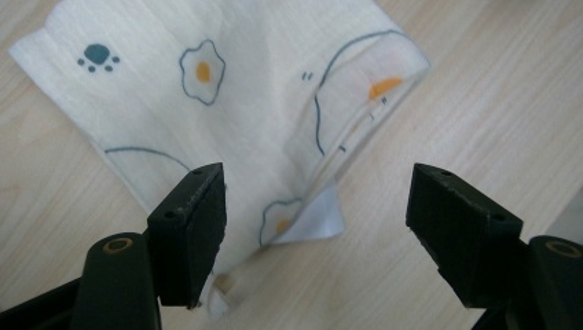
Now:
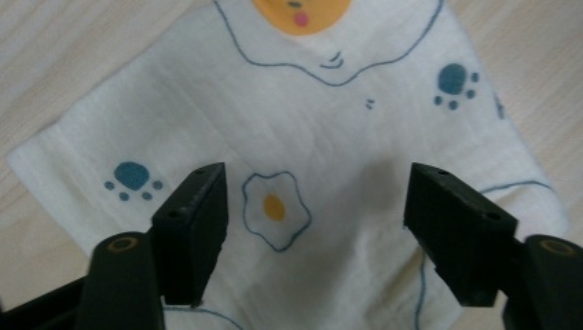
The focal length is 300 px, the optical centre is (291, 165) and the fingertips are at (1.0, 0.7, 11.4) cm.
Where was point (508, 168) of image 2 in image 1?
[368, 22]
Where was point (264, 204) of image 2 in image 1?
[197, 71]
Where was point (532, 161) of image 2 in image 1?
[387, 17]
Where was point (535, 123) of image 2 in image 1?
out of view
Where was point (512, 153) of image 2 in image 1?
[370, 12]
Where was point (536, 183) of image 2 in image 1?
[394, 32]
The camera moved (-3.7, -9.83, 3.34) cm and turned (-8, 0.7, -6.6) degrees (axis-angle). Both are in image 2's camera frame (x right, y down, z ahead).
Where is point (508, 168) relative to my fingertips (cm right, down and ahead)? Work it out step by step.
Same point in image 1: (368, 22)
Lens distortion: small
With the camera's turn undone = (368, 22) rotated by (8, -0.7, 6.6) degrees = (390, -22)
Shift in y = -22 - 168 = -190 px
Pixels from centre = -22 - 165 = -187 px
Depth = (focal length * move down - pixels from centre * move ahead) / shift = (300 * (-9.83) - (-187) * 3.34) / (-190) = (-2949 - (-624.58)) / (-190) = -2324.42 / (-190) = 12.2 cm
Right of the camera = (x - centre x) * depth / focal length = (508 - 291) * 12.2 / 300 = 8.8 cm
Down from the camera = (y - centre y) * depth / focal length = (168 - 165) * 12.2 / 300 = 0.1 cm
From the fingertips = (right, down, depth) - fingertips = (8.8, 0.1, 12.2) - (1.0, 0.7, 11.4) = (7.8, -0.6, 0.8) cm
Between the fingers? no
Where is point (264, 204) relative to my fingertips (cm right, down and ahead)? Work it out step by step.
Same point in image 1: (197, 71)
Lens distortion: small
With the camera's turn undone = (197, 71) rotated by (8, -0.7, 6.6) degrees = (202, 11)
Shift in y = 11 - 204 = -193 px
Pixels from centre = 11 - 165 = -154 px
Depth = (focal length * move down - pixels from centre * move ahead) / shift = (300 * (-9.83) - (-154) * 3.34) / (-193) = (-2949 - (-514.36)) / (-193) = -2434.64 / (-193) = 12.6 cm
Right of the camera = (x - centre x) * depth / focal length = (264 - 291) * 12.6 / 300 = -1.1 cm
Down from the camera = (y - centre y) * depth / focal length = (204 - 165) * 12.6 / 300 = 1.6 cm
From the fingertips = (right, down, depth) - fingertips = (-1.1, 1.6, 12.6) - (1.0, 0.7, 11.4) = (-2.1, 0.9, 1.2) cm
Between the fingers? maybe
